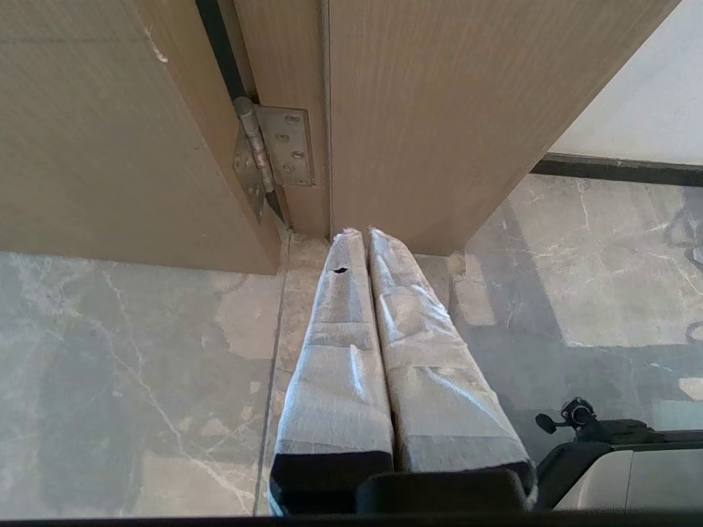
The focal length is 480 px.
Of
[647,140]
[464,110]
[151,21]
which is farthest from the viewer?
[647,140]

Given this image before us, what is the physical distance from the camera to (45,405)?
631mm

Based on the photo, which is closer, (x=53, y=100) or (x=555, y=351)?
(x=53, y=100)

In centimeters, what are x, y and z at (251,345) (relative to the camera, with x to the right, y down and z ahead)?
(-14.3, 11.6, 67.2)

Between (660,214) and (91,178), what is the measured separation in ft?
2.572

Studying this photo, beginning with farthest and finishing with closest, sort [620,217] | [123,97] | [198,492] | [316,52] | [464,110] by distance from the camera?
1. [620,217]
2. [198,492]
3. [464,110]
4. [316,52]
5. [123,97]

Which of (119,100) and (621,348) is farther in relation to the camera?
(621,348)

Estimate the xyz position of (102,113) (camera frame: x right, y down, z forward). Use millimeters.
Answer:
(-156, -94, 292)

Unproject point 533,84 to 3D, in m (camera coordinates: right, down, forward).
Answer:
(0.121, -0.120, 0.329)

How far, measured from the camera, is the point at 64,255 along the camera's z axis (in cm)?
66.7

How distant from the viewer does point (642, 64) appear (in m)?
0.536

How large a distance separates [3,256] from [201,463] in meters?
0.426

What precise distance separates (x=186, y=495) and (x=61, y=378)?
0.238 m

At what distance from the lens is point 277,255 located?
68.9cm

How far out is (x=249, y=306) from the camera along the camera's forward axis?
0.687 metres

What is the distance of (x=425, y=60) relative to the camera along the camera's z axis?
31.3cm

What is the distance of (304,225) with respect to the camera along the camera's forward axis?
672mm

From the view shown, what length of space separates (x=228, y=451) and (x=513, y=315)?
1.468 feet

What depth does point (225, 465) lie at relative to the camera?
2.059 ft

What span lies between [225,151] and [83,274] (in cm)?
44.3

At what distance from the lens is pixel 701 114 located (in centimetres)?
61.7

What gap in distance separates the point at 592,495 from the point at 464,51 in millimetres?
367

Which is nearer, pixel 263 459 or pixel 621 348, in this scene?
pixel 263 459
